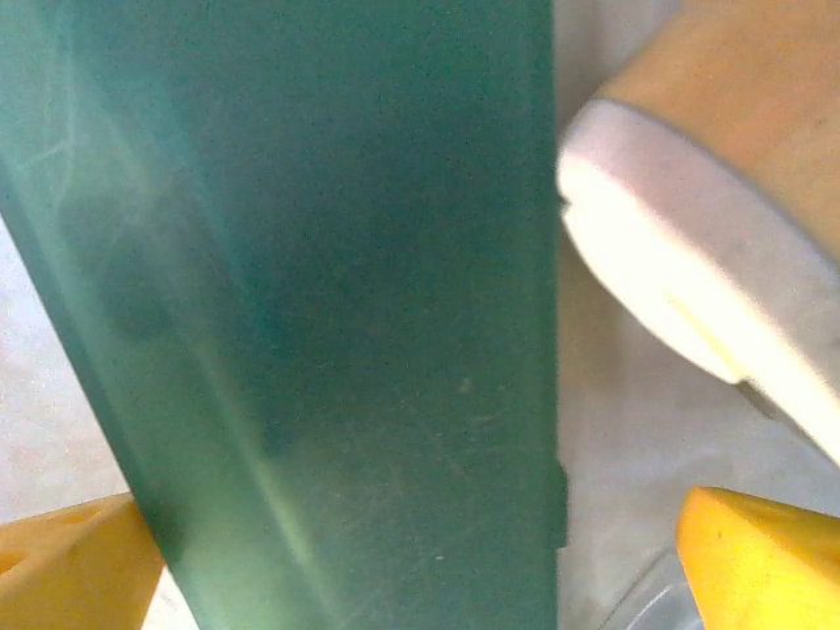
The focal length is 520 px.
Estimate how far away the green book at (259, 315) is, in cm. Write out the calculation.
Physical span ≈ 9.3 cm
Endpoints: (49, 315), (555, 315)
Span in pixels = 555 − 49 = 506 px
Depth = focal length × physical span / span in pixels = 520 × 9.3 / 506 = 9.6 cm
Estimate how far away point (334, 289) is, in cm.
8.9
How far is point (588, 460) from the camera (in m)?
0.11
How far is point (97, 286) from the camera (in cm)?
8.4
